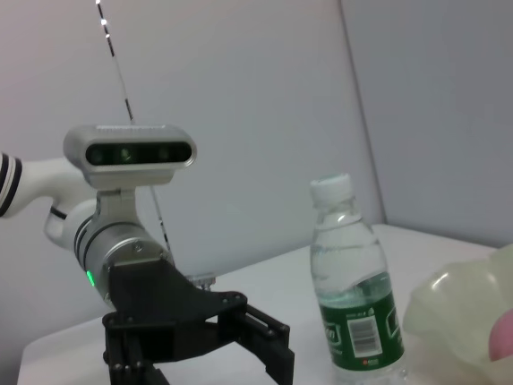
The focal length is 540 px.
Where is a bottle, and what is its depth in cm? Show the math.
Position in the image: (356, 305)
Opposite edges: (316, 296), (391, 280)
Span in pixels = √((391 − 316)² + (296 − 280)²) = 77 px
Actual span ≈ 5.9 cm
Depth = focal length × actual span ÷ span in pixels = 540 × 5.9 ÷ 77 = 41.4 cm
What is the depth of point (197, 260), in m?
0.886
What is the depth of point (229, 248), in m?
0.896
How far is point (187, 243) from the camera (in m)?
0.878
